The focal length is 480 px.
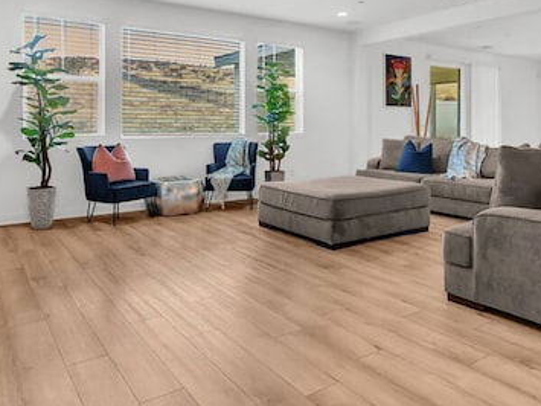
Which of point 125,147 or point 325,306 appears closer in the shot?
point 325,306

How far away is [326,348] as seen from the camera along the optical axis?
2245mm

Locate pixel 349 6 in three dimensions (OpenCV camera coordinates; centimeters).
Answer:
(106, -260, 614)

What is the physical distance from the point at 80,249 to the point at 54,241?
47cm

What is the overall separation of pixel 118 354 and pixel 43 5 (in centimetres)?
463

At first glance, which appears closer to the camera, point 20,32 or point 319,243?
point 319,243

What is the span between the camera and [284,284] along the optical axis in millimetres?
3185

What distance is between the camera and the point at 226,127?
22.3 ft

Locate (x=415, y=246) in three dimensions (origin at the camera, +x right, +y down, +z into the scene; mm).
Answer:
(1251, 369, 4071)

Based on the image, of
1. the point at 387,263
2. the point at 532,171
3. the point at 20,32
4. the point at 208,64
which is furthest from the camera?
the point at 208,64

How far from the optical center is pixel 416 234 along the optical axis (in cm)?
452

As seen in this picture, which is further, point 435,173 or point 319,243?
point 435,173

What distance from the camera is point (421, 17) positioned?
6600mm

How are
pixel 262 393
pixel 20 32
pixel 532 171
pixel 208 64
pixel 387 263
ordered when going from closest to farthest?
pixel 262 393
pixel 532 171
pixel 387 263
pixel 20 32
pixel 208 64

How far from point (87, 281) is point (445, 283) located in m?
2.32

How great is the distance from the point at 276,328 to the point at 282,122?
4.75m

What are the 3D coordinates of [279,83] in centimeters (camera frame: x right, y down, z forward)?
(15, -177, 697)

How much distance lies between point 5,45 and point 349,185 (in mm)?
3954

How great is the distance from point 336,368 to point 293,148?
18.3 ft

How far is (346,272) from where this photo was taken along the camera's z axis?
11.2 feet

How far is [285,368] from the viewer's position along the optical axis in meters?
2.07

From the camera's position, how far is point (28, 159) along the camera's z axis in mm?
5135

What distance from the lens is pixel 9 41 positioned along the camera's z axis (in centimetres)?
527
